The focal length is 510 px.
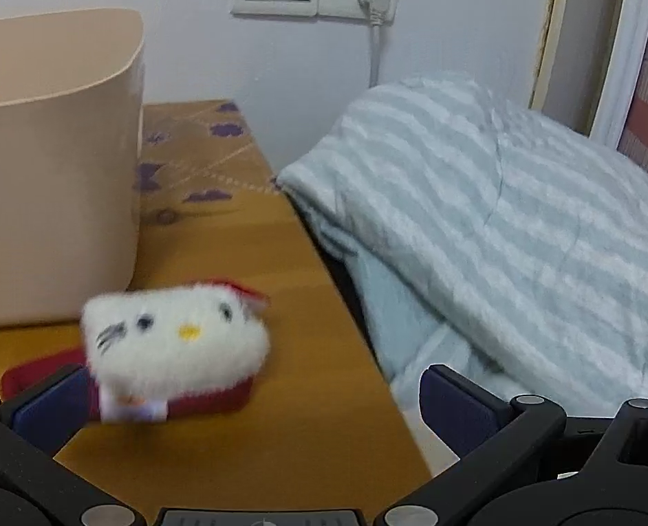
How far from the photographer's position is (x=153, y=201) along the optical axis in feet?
1.055

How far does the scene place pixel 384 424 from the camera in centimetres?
20.6

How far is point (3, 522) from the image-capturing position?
4.9 centimetres

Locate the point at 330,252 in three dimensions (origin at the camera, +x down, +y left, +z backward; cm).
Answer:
(-0.7, -0.4, -34.8)

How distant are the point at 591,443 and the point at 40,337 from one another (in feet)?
0.747

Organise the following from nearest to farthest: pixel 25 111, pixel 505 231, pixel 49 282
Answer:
pixel 25 111 < pixel 49 282 < pixel 505 231

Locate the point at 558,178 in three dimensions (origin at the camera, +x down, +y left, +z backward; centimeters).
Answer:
(-5.2, -15.1, -30.2)

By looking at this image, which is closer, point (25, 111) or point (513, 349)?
point (25, 111)

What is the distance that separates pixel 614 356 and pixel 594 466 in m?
0.211

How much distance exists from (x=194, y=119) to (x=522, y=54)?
1.331ft

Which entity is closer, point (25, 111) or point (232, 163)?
point (25, 111)

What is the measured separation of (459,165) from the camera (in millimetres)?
324

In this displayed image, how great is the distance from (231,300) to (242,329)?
0.013 m

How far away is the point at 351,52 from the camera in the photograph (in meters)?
0.501

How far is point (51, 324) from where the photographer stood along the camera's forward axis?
0.737 feet

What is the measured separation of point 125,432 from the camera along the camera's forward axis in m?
0.186

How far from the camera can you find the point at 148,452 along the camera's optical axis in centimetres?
18.0

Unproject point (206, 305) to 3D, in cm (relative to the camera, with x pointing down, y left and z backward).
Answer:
(1.5, 4.2, -18.2)

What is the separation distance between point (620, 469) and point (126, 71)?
192mm

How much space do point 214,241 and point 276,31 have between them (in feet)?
0.893

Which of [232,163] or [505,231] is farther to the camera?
[232,163]

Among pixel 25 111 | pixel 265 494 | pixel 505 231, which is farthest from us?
pixel 505 231

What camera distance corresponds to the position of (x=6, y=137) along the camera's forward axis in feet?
0.492
